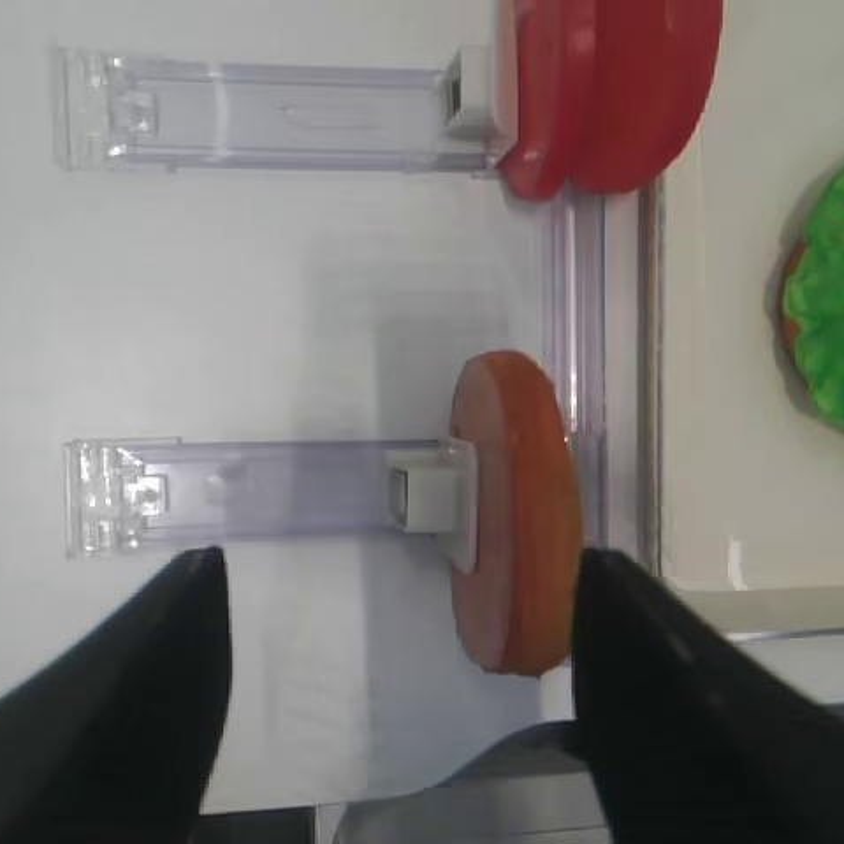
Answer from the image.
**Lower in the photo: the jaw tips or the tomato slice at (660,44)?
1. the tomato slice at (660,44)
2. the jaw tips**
2

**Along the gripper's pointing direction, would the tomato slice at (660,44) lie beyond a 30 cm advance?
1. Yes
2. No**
2

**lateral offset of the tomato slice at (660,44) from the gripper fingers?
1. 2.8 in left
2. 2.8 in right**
2

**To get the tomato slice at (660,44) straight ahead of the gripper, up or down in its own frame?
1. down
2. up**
2

